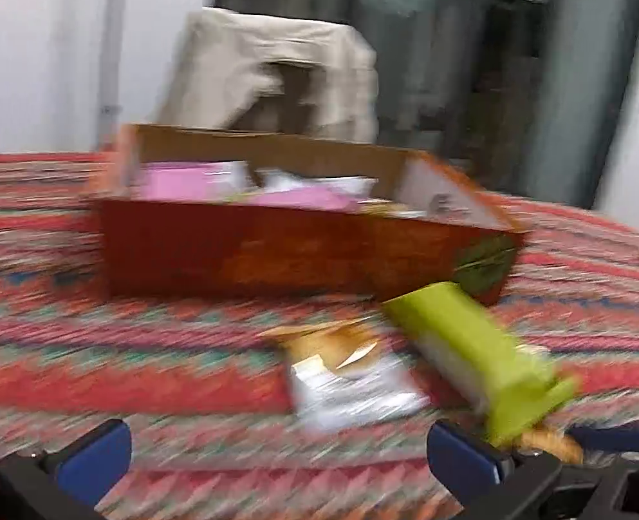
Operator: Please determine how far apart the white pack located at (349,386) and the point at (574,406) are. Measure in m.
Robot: Looks like 0.162 metres.
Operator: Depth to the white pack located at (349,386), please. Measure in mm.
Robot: It's roughly 249 millimetres from the lens.
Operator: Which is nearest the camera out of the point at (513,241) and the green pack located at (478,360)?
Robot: The green pack located at (478,360) is closer to the camera.
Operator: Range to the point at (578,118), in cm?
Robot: Depth: 231.6 centimetres.
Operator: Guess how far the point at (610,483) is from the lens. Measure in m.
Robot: It's 0.075 metres away.
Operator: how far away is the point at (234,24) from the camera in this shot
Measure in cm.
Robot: The camera is 112.2 centimetres from the point at (234,24).
